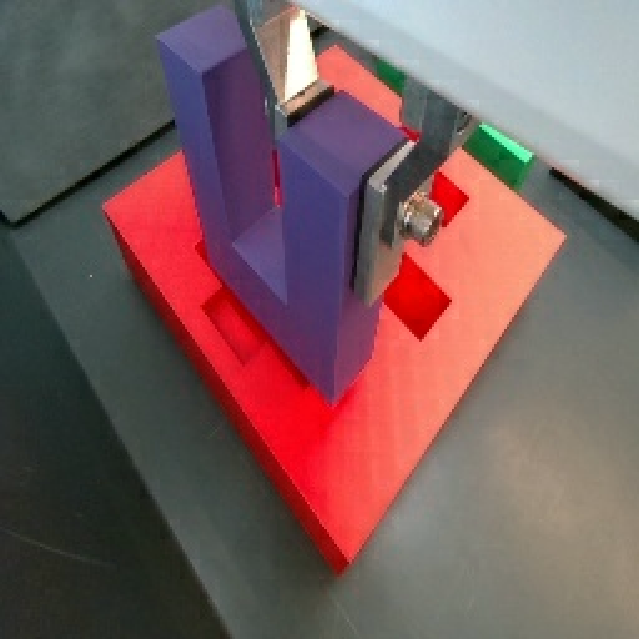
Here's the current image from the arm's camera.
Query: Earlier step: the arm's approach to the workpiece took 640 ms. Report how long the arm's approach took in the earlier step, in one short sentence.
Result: The arm's approach took 640 ms.
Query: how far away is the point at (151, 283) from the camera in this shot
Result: roughly 9.8 in
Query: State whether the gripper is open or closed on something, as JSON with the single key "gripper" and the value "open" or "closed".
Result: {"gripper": "closed"}
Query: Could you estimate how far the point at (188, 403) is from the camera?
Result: roughly 10.4 in
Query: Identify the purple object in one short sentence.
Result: It is a U-shaped block with two upright arms.
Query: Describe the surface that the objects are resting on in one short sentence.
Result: The objects are resting on a smooth, dark grey surface.
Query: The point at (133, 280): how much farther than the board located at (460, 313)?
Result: roughly 2.4 in
